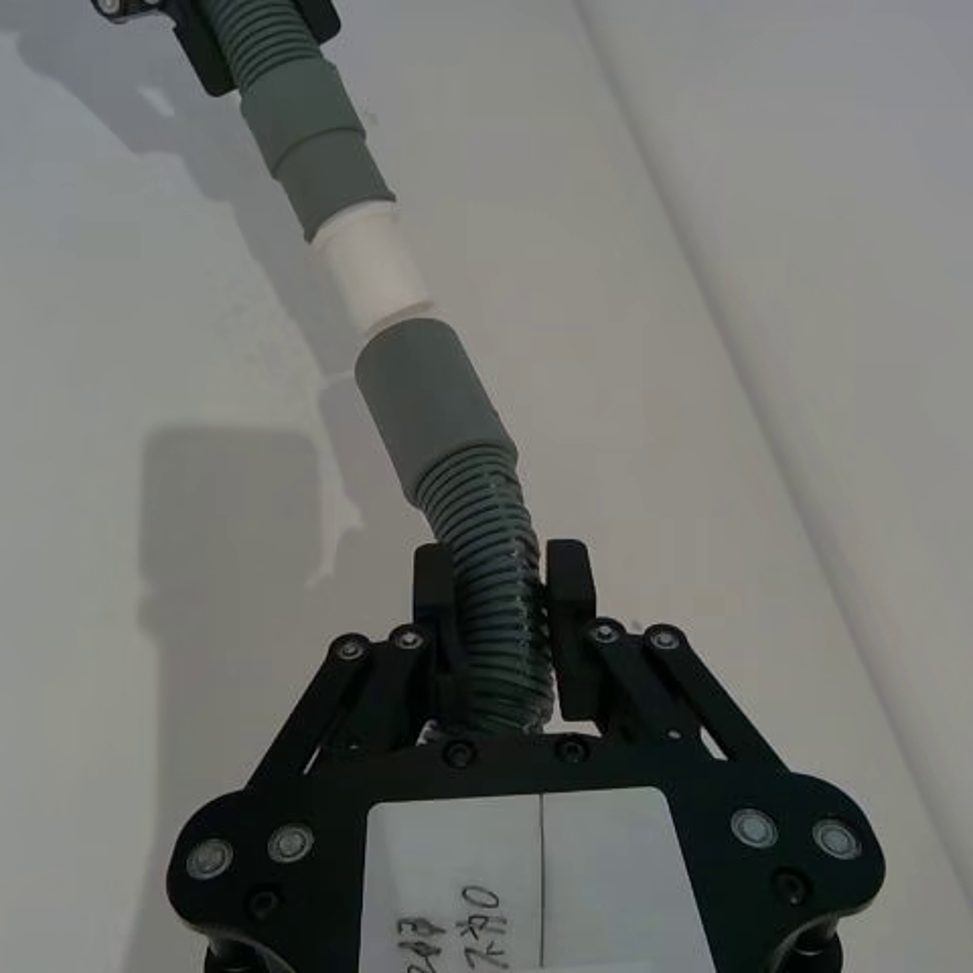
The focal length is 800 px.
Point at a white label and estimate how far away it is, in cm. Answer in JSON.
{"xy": [538, 892], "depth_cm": 9.6}
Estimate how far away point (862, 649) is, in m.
0.33
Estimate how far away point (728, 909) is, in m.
0.09
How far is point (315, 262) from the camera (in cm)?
26.8
